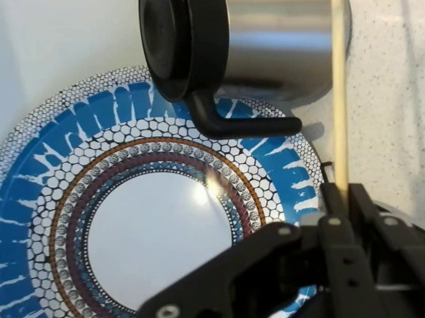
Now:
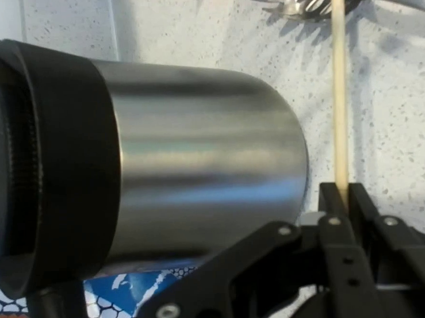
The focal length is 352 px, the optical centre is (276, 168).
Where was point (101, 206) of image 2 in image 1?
[220, 42]
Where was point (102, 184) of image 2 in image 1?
[219, 28]
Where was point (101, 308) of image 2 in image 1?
hidden
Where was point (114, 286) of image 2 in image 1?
hidden
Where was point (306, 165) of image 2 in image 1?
[349, 23]
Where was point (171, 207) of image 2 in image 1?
[257, 48]
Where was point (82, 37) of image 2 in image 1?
out of view
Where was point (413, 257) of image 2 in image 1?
on the gripper
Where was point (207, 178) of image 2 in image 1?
[278, 29]
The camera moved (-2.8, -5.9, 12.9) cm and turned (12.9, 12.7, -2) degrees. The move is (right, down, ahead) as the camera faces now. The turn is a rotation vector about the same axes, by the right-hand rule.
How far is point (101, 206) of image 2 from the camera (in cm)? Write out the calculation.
Match in image 1: (220, 42)
Lens distortion: small
Without the rotation = (220, 42) rotated by (-12.9, -12.7, 2) degrees = (144, 118)
Shift in y = 118 − 206 = -88 px
Pixels from centre = 118 − 168 = -50 px
Depth = (focal length × move down − pixels from centre × move ahead) / shift = (352 × (-5.9) − (-50) × 12.9) / (-88) = (-2076.8 − (-645)) / (-88) = -1431.8 / (-88) = 16.3 cm
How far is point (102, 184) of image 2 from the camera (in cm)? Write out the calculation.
Match in image 1: (219, 28)
Lens distortion: small
Without the rotation = (219, 28) rotated by (-12.9, -12.7, 2) degrees = (144, 105)
Shift in y = 105 − 184 = -79 px
Pixels from centre = 105 − 168 = -63 px
Depth = (focal length × move down − pixels from centre × move ahead) / shift = (352 × (-5.9) − (-63) × 12.9) / (-79) = (-2076.8 − (-812.7)) / (-79) = -1264.1 / (-79) = 16.0 cm
